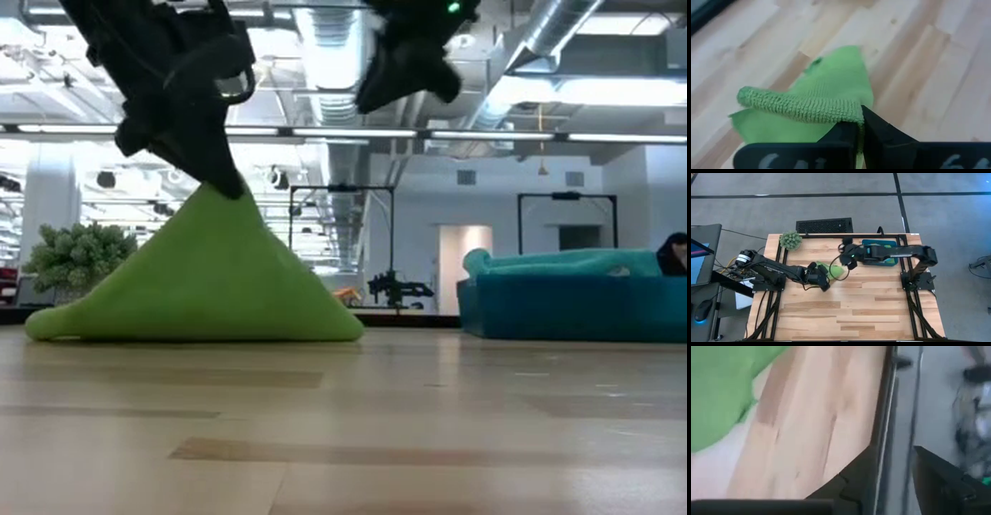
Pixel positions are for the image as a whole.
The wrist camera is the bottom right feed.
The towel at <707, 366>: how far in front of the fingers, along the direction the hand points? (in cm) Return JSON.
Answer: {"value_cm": 17}
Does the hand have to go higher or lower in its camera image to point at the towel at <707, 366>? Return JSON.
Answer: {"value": "up"}
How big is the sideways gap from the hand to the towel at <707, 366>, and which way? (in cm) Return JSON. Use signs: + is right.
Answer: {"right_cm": -21}
